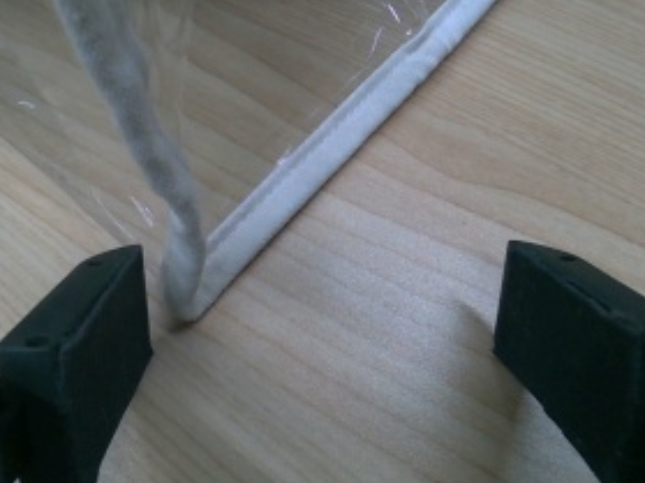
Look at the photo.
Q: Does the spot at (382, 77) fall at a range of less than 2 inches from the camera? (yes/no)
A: no
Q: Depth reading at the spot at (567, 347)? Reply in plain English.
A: I'd say 3.0 inches.
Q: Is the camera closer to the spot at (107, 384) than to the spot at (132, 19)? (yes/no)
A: yes
